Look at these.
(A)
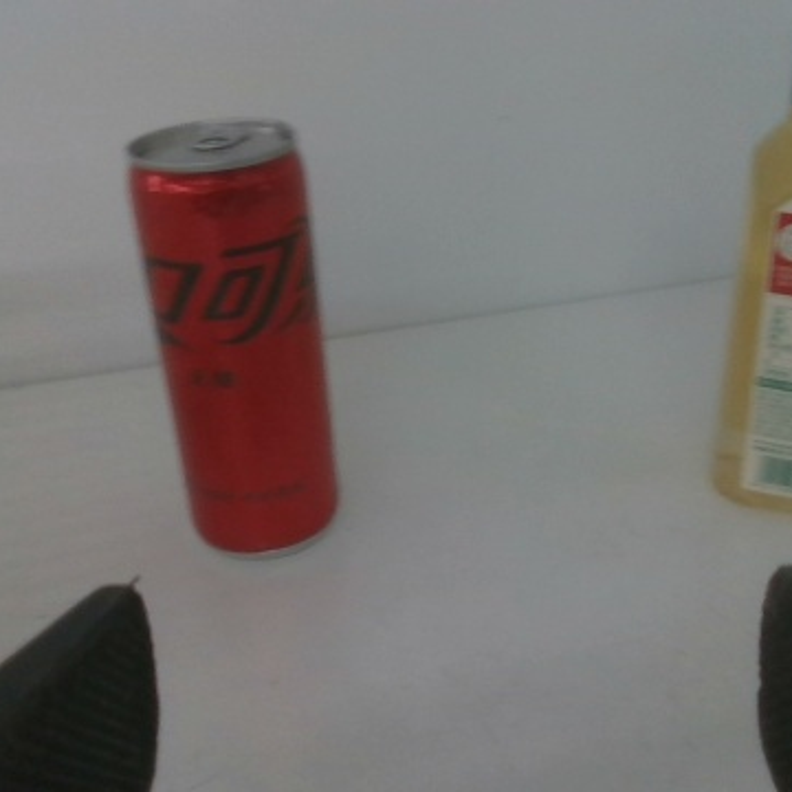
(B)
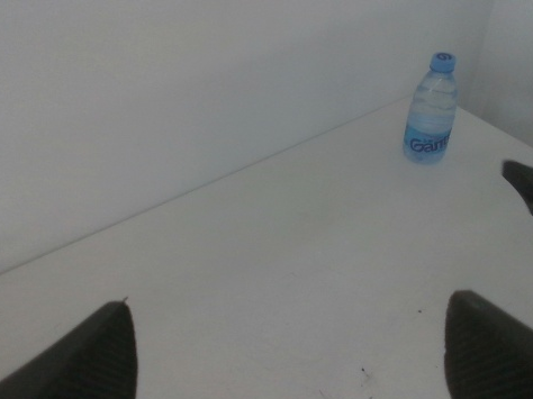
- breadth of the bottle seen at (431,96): 6.2 cm
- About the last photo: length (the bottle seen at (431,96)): 16.3 cm
